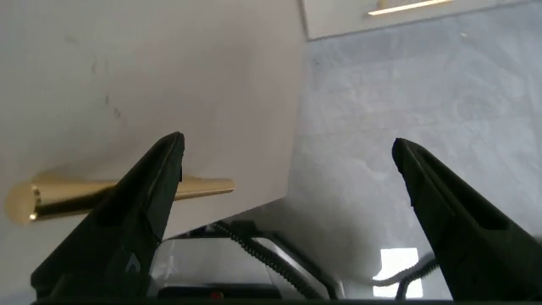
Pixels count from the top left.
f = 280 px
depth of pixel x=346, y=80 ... 795 mm
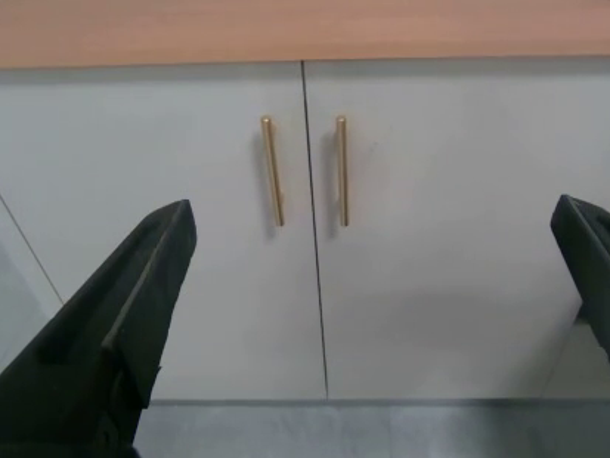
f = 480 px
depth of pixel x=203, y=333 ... 816 mm
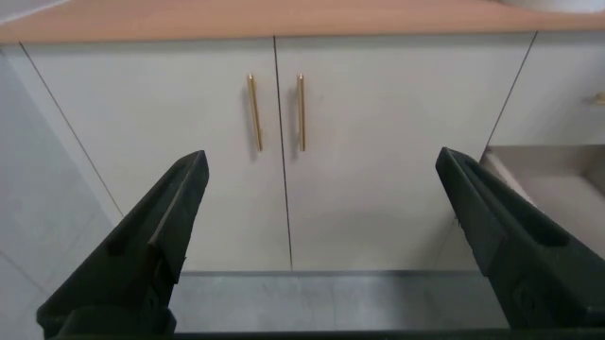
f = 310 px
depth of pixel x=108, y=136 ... 601 mm
